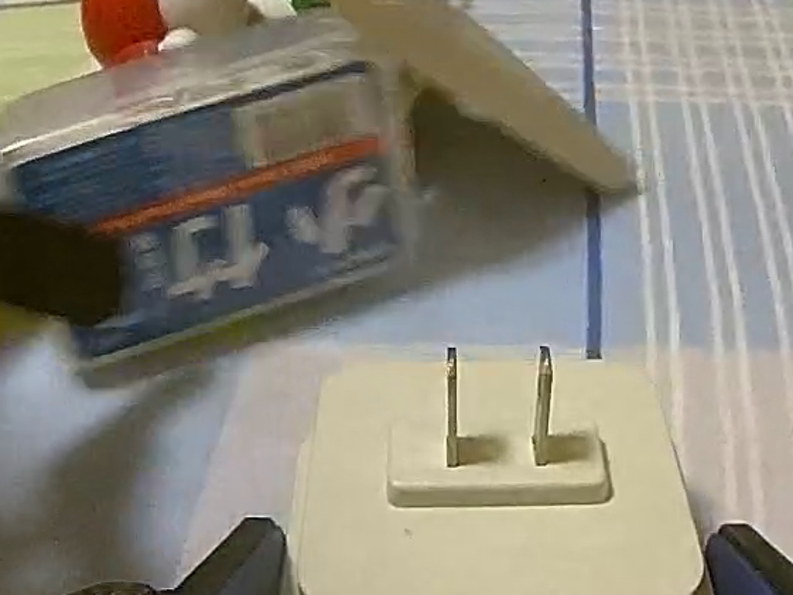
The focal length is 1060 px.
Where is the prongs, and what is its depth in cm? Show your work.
Pixel: (543, 411)
Edges: (540, 465), (545, 345)
Size in pixels = sqrt((545 - 540)**2 + (465 - 345)**2) = 120 px
True size ~ 1.7 cm
Distance from the camera = focal length * true size / size in pixels = 1060 * 1.7 / 120 = 15.0 cm
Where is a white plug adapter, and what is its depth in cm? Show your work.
Pixel: (495, 558)
Edges: (287, 554), (703, 554)
Size in pixels = 703 - 287 = 416 px
True size ~ 5.1 cm
Distance from the camera = focal length * true size / size in pixels = 1060 * 5.1 / 416 = 13.0 cm
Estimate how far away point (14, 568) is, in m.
0.187
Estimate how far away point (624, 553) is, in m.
0.124
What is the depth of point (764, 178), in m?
0.271
